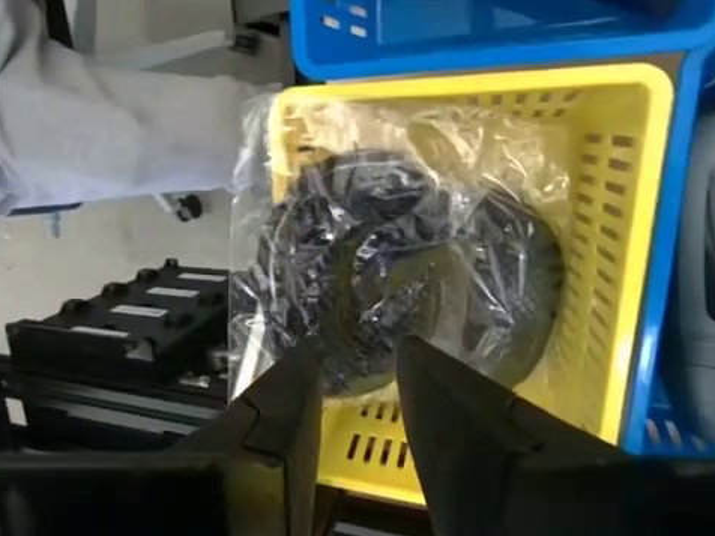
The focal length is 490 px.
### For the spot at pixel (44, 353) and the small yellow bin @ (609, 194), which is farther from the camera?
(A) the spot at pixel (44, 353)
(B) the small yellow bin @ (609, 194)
(A)

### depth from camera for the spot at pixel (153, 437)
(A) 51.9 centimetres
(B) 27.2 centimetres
(B)

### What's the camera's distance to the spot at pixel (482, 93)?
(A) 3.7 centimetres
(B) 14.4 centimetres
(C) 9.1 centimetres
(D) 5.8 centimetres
(B)

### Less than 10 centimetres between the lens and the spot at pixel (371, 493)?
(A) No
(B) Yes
(A)

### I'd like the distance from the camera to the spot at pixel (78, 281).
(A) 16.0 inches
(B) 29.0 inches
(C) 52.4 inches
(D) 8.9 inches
(C)

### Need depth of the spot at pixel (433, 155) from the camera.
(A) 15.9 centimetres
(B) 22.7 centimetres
(A)

